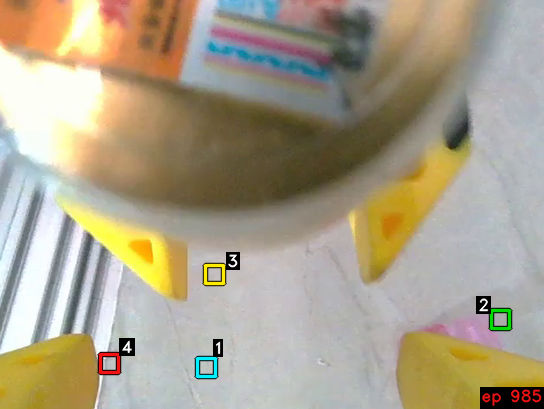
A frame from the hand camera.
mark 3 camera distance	37 centimeters
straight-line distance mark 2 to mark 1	25 centimeters
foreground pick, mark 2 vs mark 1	mark 1
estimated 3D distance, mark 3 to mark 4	10 centimeters
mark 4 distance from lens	33 centimeters
